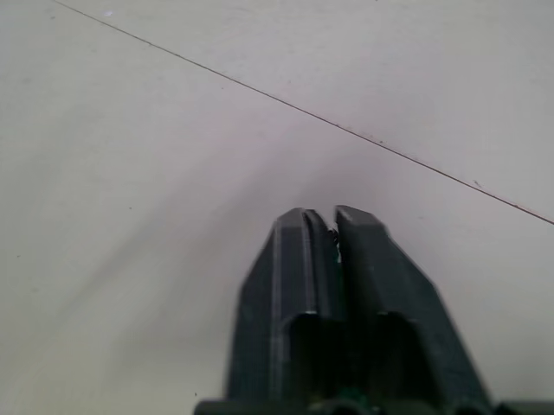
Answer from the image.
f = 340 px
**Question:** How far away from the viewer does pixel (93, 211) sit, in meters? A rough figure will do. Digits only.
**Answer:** 0.14

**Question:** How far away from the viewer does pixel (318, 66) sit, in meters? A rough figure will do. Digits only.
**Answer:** 0.19

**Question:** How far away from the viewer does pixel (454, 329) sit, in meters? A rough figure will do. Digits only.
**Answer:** 0.06

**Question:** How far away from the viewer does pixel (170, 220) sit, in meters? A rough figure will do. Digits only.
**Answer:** 0.13

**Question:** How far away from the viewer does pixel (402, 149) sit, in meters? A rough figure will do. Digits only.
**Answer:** 0.16

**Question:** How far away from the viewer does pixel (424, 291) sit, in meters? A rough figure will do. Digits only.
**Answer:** 0.06

